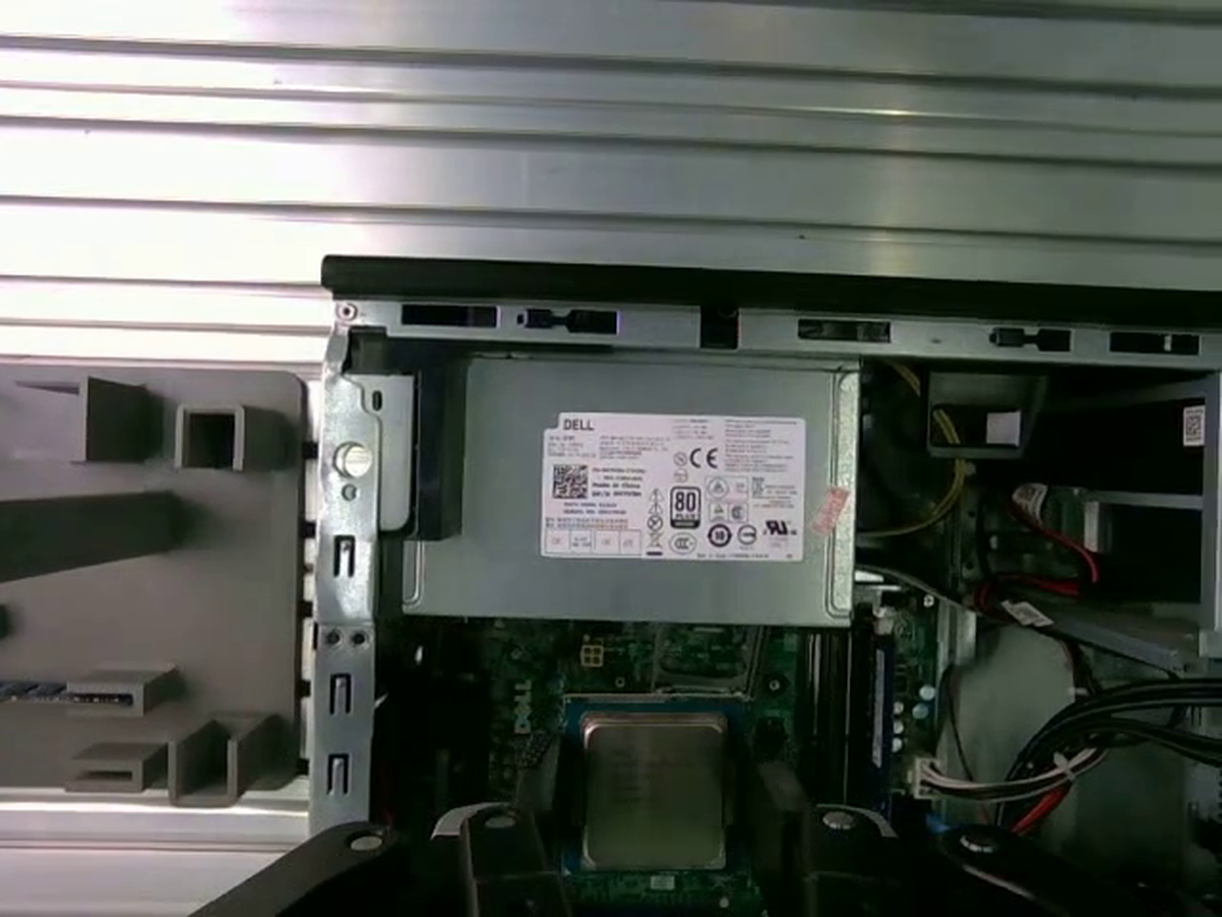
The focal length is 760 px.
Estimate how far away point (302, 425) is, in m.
0.38
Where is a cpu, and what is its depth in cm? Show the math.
Position in the image: (653, 784)
Opposite edges: (657, 713), (657, 870)
Size in pixels = 870 − 713 = 157 px
True size ≈ 3.2 cm
Distance from the camera = focal length × true size ÷ size in pixels = 760 × 3.2 ÷ 157 = 15.5 cm
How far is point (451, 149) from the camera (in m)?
0.38
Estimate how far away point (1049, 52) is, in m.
0.39
